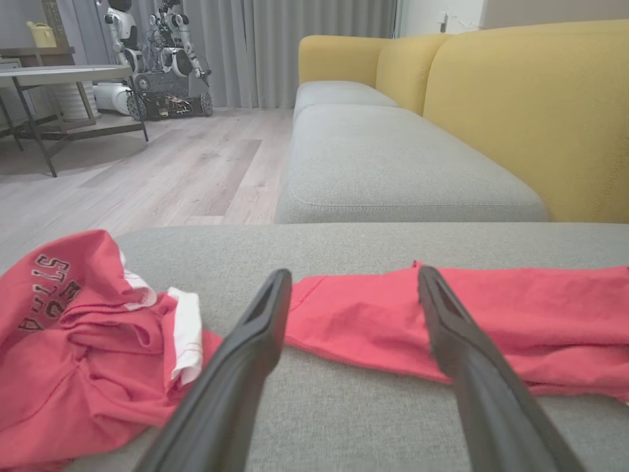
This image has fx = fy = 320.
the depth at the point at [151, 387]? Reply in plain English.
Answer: The distance from the camera to the point at [151, 387] comes out to 0.7 ft.
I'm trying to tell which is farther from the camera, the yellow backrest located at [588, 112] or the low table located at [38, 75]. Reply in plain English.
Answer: Between the yellow backrest located at [588, 112] and the low table located at [38, 75], the one lying at greater depth is the low table.
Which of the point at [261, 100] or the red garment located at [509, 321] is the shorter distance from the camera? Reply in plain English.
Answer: Of the red garment located at [509, 321] and the point at [261, 100], the one nearer the lens is the red garment located at [509, 321].
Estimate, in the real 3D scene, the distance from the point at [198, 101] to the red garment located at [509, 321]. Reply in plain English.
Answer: The 3D distance between the point at [198, 101] and the red garment located at [509, 321] comes to 10.9 ft.
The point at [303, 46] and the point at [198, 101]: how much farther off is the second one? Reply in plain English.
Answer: The difference in camera distance, the point at [198, 101] minus the point at [303, 46], is 1.4 ft.
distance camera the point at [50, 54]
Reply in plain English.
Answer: The depth of the point at [50, 54] is 7.7 ft.
